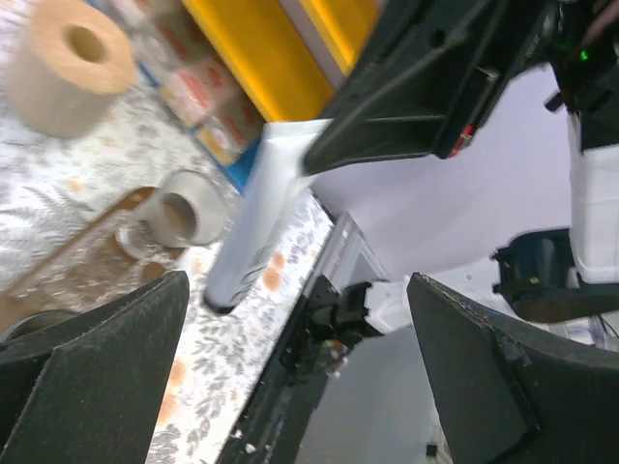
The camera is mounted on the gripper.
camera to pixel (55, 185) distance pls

Pixel (55, 185) has a depth from the camera of 423 millimetres.

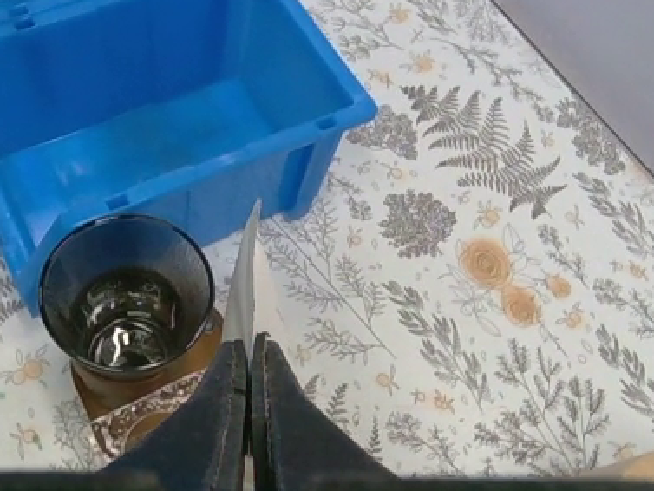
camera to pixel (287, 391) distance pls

Pixel (287, 391) has a depth from the camera of 110 millimetres.

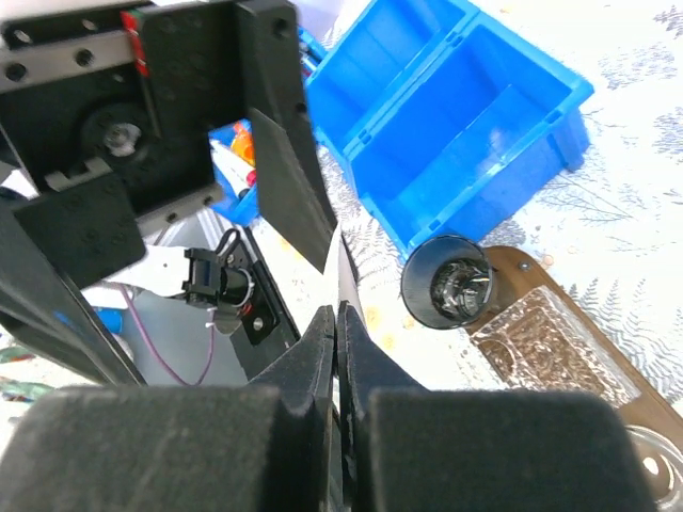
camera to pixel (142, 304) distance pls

Pixel (142, 304) has a depth from the camera of 946 millimetres.

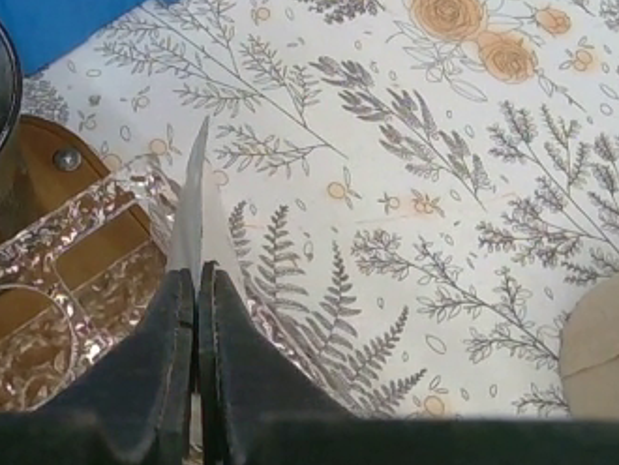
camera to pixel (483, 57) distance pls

Pixel (483, 57) has a depth from the camera of 399 millimetres.

